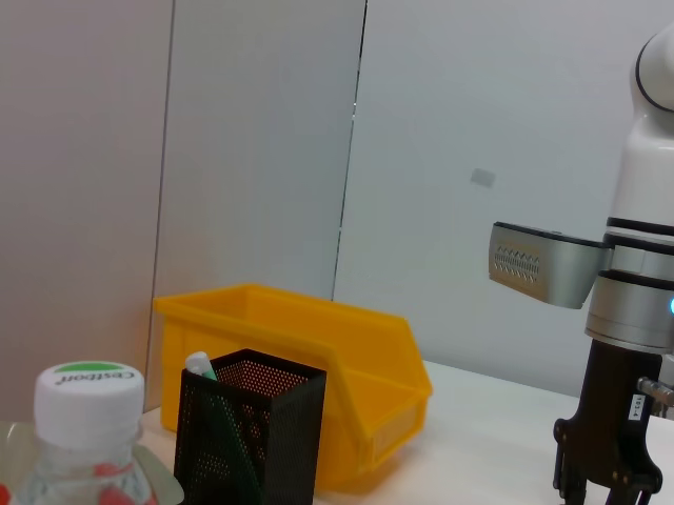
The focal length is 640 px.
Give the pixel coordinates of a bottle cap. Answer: [88, 390]
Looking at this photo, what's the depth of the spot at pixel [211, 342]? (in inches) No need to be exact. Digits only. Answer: 21
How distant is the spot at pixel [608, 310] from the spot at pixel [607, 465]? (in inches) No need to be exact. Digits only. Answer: 4
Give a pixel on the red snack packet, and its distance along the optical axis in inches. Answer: not found
